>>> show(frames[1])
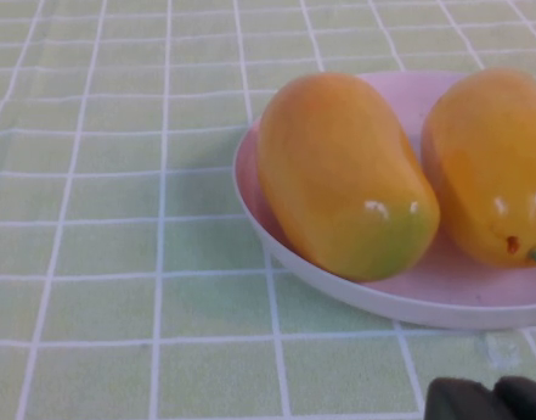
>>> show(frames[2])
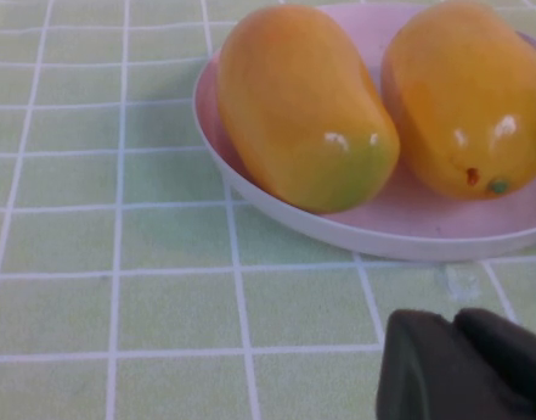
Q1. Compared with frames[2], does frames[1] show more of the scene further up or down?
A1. up

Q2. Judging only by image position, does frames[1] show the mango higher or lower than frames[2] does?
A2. lower

